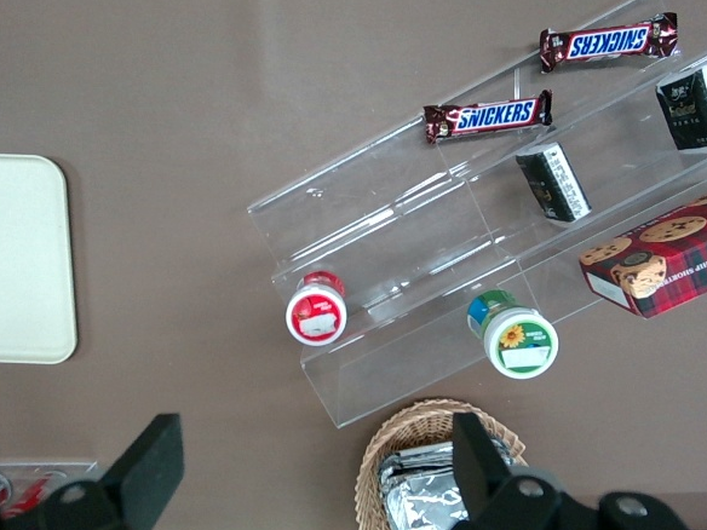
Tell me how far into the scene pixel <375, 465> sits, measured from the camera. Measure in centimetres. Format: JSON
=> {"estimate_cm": 60.9}
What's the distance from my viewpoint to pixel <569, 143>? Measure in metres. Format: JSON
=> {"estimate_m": 0.562}
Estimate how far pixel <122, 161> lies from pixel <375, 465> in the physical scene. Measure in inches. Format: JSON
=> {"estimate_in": 18.9}
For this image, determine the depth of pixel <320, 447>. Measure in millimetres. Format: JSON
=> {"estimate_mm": 633}
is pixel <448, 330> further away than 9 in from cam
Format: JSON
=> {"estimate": true}
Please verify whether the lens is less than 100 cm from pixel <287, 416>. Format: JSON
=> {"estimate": true}
